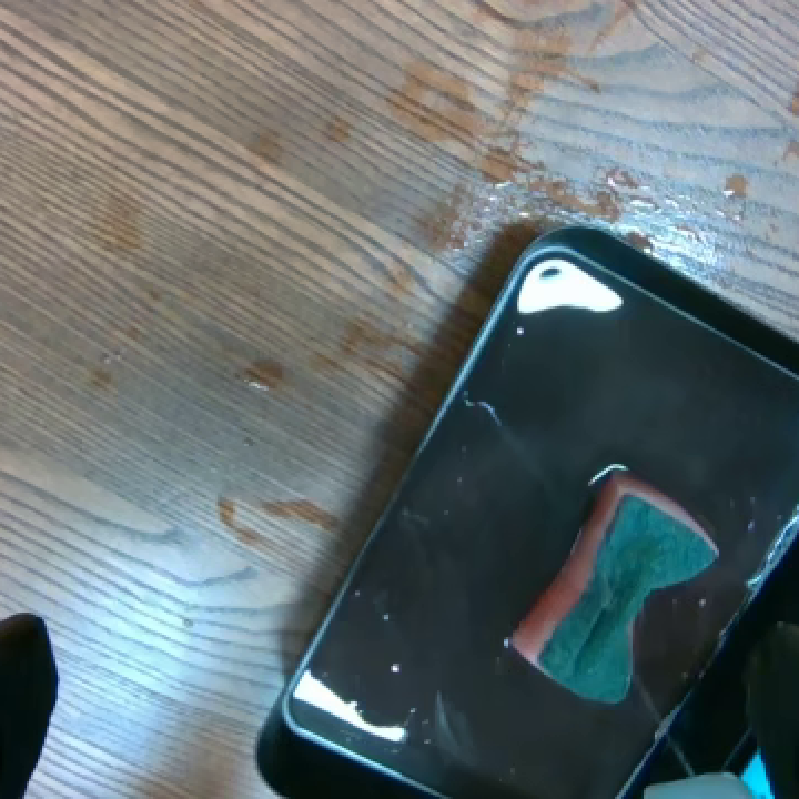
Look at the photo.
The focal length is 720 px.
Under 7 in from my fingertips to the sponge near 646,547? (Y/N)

N.

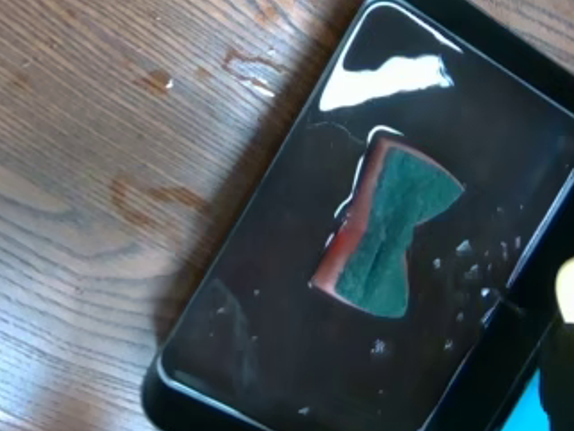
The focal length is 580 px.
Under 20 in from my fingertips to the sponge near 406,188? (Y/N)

Y.

